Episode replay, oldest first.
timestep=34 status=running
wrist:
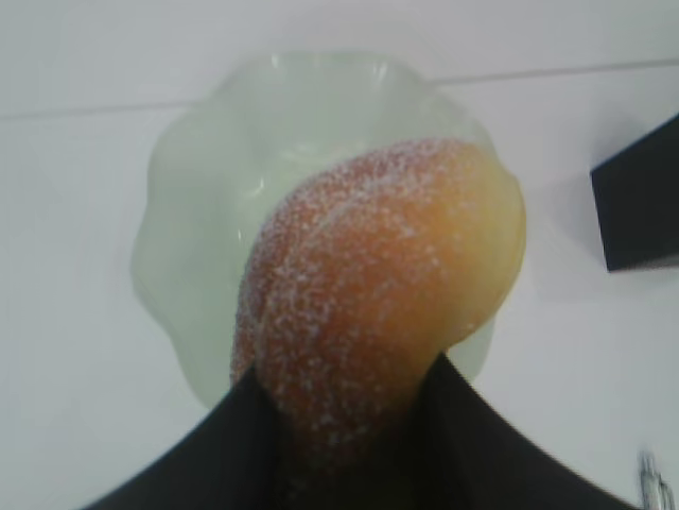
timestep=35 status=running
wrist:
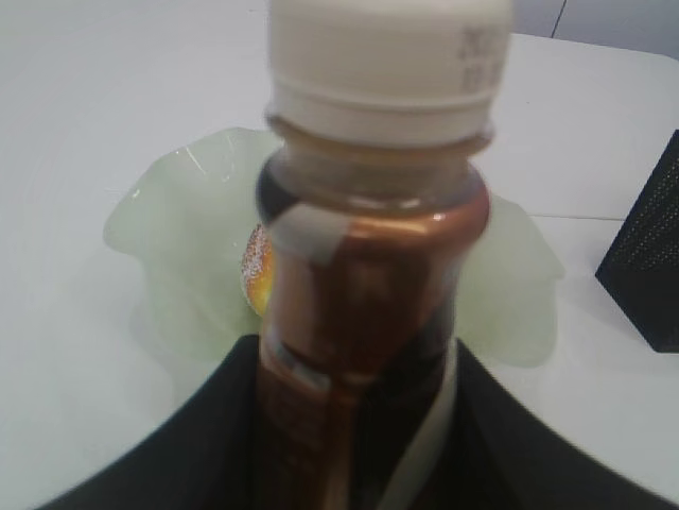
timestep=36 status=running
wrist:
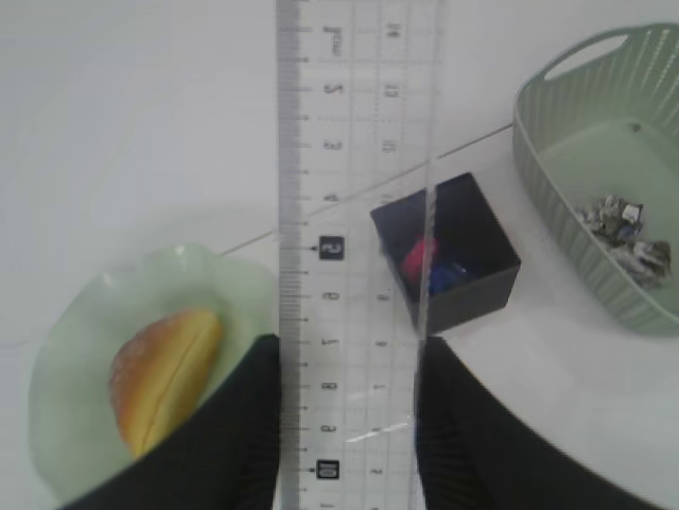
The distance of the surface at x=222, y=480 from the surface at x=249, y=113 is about 489 mm.
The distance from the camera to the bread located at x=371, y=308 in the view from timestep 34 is 86 mm.
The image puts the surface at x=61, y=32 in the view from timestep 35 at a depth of 573 mm.
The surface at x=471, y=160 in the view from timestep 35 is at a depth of 478 mm.
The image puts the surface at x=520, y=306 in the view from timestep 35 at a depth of 247 mm.
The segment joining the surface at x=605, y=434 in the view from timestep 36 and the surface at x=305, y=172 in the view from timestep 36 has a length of 356 mm.
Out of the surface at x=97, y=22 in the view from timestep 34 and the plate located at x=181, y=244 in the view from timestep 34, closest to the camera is the plate located at x=181, y=244 in the view from timestep 34.
